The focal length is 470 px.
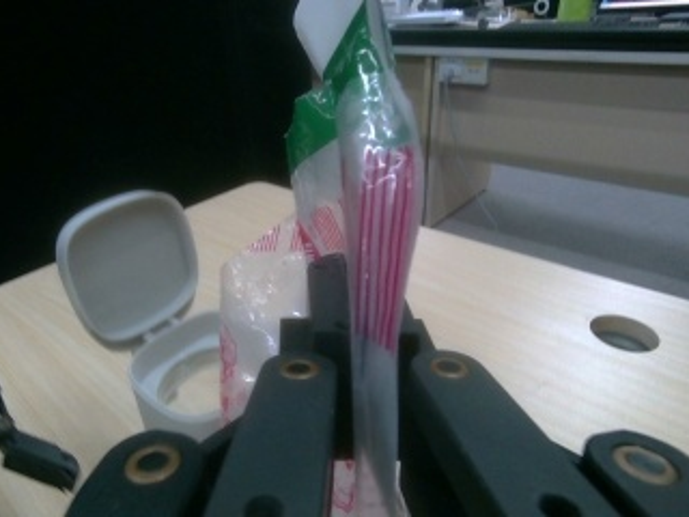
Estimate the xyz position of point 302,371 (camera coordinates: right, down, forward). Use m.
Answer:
(-0.007, 0.017, 0.072)

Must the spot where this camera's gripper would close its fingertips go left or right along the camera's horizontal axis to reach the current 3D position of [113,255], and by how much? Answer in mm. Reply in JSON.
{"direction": "left", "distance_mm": 119}

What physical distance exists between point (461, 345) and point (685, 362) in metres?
0.167

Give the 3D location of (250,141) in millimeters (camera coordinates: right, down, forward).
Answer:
(-272, -340, 1336)

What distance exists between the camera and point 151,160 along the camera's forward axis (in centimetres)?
107.9

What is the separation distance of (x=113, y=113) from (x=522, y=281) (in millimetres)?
902

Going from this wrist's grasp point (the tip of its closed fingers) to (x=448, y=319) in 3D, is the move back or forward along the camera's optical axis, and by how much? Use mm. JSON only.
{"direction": "forward", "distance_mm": 324}

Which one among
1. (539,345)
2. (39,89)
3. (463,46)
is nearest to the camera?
(539,345)

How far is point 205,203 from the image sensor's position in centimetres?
67.6

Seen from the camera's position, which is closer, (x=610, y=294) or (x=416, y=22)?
(x=610, y=294)

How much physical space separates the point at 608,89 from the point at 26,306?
158.9 centimetres

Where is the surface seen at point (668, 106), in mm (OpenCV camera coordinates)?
(902, -426, 1393)

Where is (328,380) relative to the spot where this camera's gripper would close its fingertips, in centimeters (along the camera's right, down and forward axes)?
(-0.1, 1.1, -4.4)

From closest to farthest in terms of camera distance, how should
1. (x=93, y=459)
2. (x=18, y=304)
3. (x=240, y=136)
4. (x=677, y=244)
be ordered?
(x=93, y=459) < (x=18, y=304) < (x=240, y=136) < (x=677, y=244)

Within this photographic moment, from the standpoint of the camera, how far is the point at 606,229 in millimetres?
1990

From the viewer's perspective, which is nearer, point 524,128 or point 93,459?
point 93,459

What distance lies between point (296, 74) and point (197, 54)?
355 millimetres

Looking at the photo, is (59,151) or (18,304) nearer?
(18,304)

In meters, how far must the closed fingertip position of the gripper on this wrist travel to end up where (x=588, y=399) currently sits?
0.314

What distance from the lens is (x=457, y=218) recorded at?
82.99 inches

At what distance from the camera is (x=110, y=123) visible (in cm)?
97.5

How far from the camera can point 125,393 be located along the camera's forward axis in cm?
35.6

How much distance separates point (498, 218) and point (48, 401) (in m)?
1.988

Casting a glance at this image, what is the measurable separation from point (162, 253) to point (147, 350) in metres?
0.055

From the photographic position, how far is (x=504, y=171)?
255.5 centimetres

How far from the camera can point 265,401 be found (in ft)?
0.206

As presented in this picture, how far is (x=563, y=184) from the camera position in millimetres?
2400
